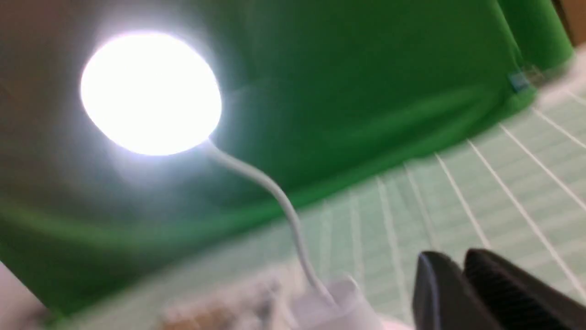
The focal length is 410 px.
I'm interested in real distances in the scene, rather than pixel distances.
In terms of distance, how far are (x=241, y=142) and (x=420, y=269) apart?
1.937 ft

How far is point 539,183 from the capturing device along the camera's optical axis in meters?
0.474

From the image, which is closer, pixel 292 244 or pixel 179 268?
pixel 292 244

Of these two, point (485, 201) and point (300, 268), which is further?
point (300, 268)

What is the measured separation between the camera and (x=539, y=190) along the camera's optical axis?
0.464 meters

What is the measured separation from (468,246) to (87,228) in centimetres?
63.9

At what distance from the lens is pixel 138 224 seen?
29.32 inches

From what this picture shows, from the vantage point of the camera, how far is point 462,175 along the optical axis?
564 millimetres

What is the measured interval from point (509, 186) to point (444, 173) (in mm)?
105

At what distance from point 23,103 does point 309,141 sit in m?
0.453

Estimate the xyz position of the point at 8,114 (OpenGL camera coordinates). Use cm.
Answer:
(-46.5, 9.2, -66.0)

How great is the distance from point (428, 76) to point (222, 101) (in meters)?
0.316

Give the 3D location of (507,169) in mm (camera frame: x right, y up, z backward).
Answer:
(258, 3, -524)

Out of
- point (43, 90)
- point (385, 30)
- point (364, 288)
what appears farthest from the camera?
point (43, 90)

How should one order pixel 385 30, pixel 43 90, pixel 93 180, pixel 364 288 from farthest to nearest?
pixel 93 180 → pixel 43 90 → pixel 385 30 → pixel 364 288

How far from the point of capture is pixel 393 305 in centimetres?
43.1

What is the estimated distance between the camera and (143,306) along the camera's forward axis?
70.1 cm

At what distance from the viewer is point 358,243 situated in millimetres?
554

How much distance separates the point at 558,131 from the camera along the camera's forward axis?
0.535 meters

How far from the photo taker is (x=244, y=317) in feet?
1.568

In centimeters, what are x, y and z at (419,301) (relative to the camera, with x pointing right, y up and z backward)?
(2.9, -3.2, -10.4)

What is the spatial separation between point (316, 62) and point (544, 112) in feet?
1.087
